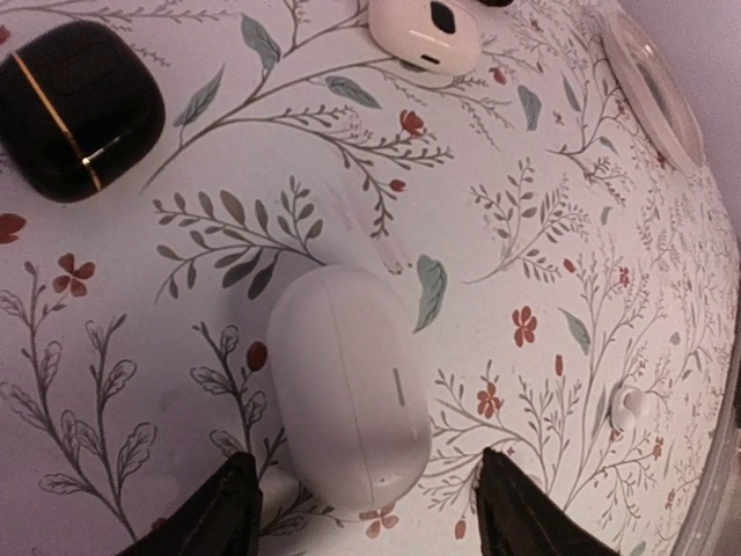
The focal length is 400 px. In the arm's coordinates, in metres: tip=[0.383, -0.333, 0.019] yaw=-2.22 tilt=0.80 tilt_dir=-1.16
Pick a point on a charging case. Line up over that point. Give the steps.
Charging case: pixel (347, 388)
Going straight down, the gripper lands at: (367, 472)
Error right in the picture: about -0.009 m
Error up in the picture: about 0.023 m
Picture right, in the arm's axes = (cos(yaw), sin(yaw)) = (cos(-2.22), sin(-2.22)) = (-0.605, -0.797)
Picture up, in the arm's axes = (-sin(yaw), cos(yaw)) = (0.797, -0.605)
Move = error right * picture right + error up * picture up = -0.009 * (-0.605, -0.797) + 0.023 * (0.797, -0.605) = (0.024, -0.007) m
Goal = tip + move = (0.383, -0.333) + (0.024, -0.007) = (0.407, -0.340) m
Distance to move = sqrt(0.024^2 + (-0.007)^2) = 0.025 m
Lined up before the move (within 0.02 m)? 0.025 >= 0.02, so no
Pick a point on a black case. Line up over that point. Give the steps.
Black case: pixel (75, 110)
Going straight down, the gripper lands at: (367, 472)
Error right in the picture: about -0.081 m
Error up in the picture: about 0.083 m
Picture right, in the arm's axes = (cos(yaw), sin(yaw)) = (cos(-2.22), sin(-2.22)) = (-0.605, -0.797)
Picture up, in the arm's axes = (-sin(yaw), cos(yaw)) = (0.797, -0.605)
Move = error right * picture right + error up * picture up = -0.081 * (-0.605, -0.797) + 0.083 * (0.797, -0.605) = (0.115, 0.014) m
Goal = tip + move = (0.383, -0.333) + (0.115, 0.014) = (0.498, -0.319) m
Distance to move = sqrt(0.115^2 + 0.014^2) = 0.116 m
Lined up before the move (within 0.02 m)? 0.116 >= 0.02, so no
